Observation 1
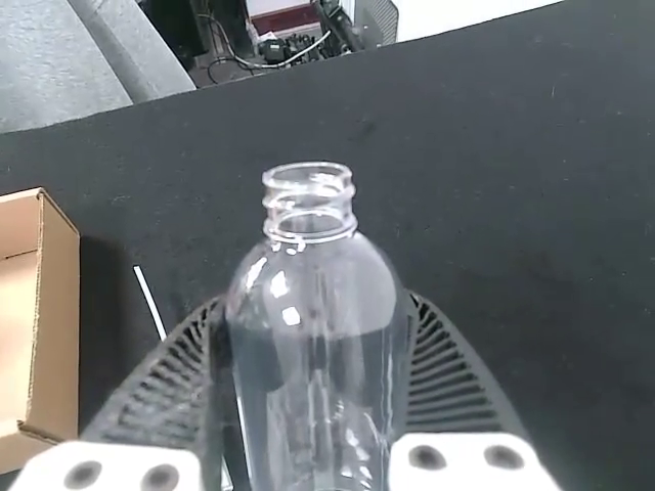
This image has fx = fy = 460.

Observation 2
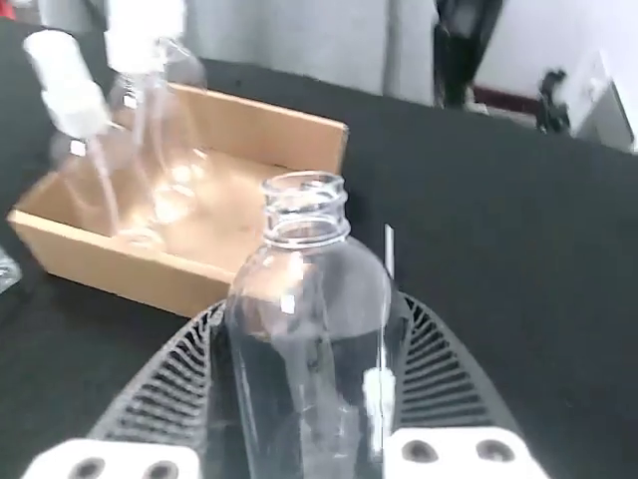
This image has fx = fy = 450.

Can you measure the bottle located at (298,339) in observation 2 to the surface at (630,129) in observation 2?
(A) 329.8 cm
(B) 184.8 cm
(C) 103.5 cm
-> C
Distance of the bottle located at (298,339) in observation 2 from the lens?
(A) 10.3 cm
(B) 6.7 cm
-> A
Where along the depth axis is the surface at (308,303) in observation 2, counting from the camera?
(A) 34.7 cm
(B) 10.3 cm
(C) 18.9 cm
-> B
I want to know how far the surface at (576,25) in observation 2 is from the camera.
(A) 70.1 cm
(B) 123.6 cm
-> B
